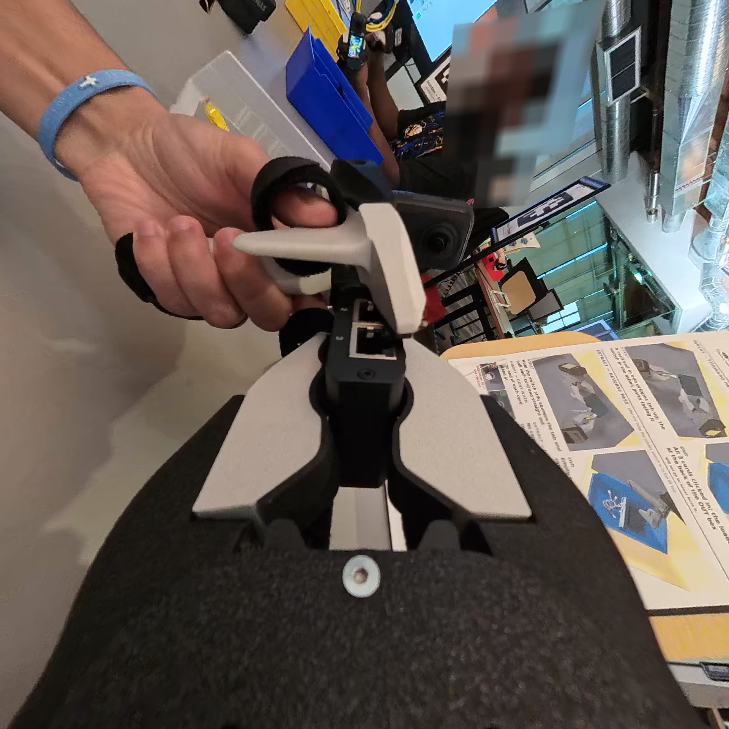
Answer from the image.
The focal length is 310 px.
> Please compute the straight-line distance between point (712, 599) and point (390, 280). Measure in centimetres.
about 42.8 cm
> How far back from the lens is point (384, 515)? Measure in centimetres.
about 40.5 cm
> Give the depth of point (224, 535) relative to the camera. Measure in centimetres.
about 5.8 cm
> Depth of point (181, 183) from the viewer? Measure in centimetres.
about 14.9 cm
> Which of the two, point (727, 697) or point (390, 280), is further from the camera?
point (727, 697)
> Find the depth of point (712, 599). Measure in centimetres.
about 27.5 cm
